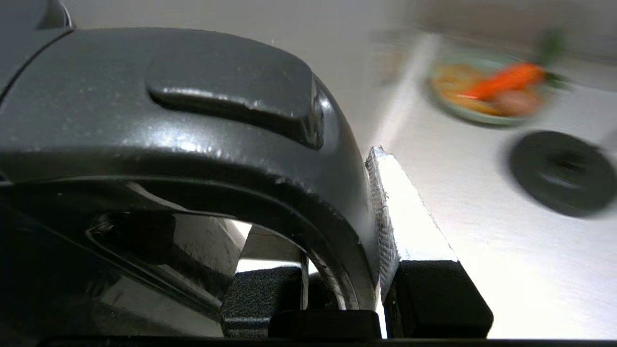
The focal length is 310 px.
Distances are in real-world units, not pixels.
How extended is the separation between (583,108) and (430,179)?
272mm

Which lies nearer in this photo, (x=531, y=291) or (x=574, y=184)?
(x=531, y=291)

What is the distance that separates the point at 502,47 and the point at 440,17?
0.390 ft

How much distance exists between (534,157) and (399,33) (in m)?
0.264

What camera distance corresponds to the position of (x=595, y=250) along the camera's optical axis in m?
0.352

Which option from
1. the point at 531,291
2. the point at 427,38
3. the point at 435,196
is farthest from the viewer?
the point at 427,38

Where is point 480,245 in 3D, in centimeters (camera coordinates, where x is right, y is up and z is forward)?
(19.4, -7.6, 35.5)

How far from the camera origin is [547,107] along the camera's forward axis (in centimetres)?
47.6

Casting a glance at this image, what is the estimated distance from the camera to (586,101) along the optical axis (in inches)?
18.19

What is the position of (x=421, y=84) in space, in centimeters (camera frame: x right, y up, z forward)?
(17.8, 15.0, 49.8)

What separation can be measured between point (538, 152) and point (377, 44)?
0.281 meters

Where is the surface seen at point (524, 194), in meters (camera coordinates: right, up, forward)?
(0.275, -0.021, 0.399)

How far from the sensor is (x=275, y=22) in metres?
0.479

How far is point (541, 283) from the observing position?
0.327 metres

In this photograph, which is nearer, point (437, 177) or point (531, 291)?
point (531, 291)

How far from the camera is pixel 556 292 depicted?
321 mm

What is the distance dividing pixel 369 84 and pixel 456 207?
0.831 ft

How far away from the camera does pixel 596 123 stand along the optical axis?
0.449m

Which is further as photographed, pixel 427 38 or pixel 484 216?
pixel 427 38

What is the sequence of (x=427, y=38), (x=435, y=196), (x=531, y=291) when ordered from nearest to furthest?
(x=531, y=291) < (x=435, y=196) < (x=427, y=38)

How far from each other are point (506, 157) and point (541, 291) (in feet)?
0.615

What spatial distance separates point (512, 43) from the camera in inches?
19.02

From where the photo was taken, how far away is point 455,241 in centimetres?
35.8
